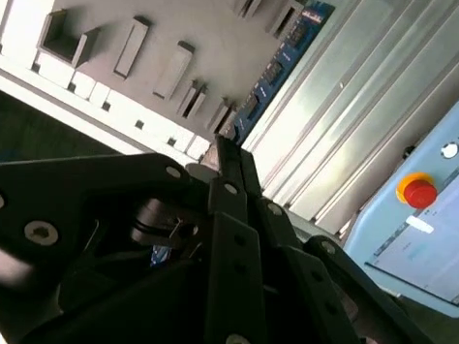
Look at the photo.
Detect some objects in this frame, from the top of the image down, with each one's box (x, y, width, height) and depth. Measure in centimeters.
- grey rectangular block: [39, 10, 28, 37], 34.2 cm
- grey rectangular block: [113, 16, 37, 62], 35.5 cm
- grey rectangular block: [72, 27, 29, 42], 35.0 cm
- grey rectangular block: [153, 41, 41, 59], 38.0 cm
- grey rectangular block: [177, 80, 22, 37], 37.2 cm
- grey rectangular block: [184, 85, 23, 33], 37.1 cm
- grey rectangular block: [208, 99, 29, 35], 39.0 cm

